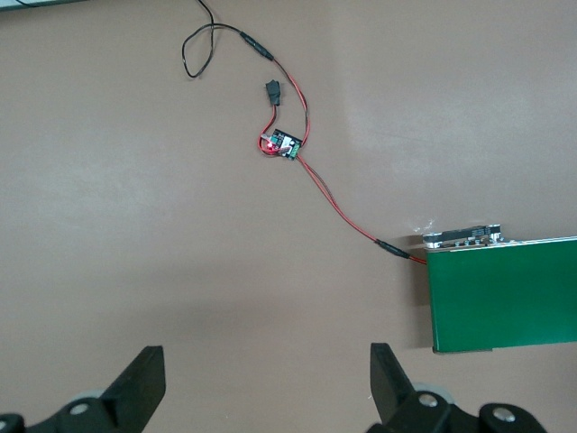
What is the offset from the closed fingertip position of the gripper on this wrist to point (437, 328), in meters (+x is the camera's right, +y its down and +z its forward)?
(0.225, 0.097, 0.346)

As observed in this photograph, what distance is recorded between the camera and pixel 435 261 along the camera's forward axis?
504 millimetres

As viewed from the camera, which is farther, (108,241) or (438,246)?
(108,241)

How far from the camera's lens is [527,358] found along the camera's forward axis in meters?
0.572

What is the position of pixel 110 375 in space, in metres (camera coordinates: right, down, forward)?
(-0.323, 0.277, 0.619)

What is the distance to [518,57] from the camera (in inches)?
21.30

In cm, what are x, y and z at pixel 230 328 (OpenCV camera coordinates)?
(-10.5, 18.6, 59.8)

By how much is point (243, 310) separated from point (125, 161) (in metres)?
0.325

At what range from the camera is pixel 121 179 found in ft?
1.950

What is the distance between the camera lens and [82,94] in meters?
0.589

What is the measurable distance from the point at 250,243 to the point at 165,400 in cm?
32.2

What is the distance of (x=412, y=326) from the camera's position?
0.579 metres

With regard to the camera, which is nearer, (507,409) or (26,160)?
(507,409)

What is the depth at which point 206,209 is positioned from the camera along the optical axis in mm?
588

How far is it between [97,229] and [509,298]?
0.665 metres

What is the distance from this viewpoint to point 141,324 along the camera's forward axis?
60.9cm

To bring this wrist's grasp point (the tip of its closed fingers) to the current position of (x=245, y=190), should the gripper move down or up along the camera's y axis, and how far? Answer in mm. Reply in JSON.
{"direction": "up", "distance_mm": 112}

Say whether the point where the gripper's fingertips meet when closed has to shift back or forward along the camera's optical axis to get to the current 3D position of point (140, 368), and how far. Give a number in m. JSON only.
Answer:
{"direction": "back", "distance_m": 0.036}

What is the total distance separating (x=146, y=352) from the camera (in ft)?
0.457

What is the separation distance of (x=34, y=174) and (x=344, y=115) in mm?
543

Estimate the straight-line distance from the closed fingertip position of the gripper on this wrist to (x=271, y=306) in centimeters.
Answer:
43.5

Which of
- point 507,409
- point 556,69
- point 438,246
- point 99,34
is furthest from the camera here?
point 99,34

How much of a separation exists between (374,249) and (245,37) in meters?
0.404

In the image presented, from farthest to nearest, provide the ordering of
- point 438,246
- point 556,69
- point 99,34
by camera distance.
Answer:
point 99,34, point 556,69, point 438,246

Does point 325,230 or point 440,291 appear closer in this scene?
point 440,291

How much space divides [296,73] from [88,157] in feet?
1.246

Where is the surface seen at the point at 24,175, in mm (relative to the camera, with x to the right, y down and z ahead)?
(-466, -79, 605)
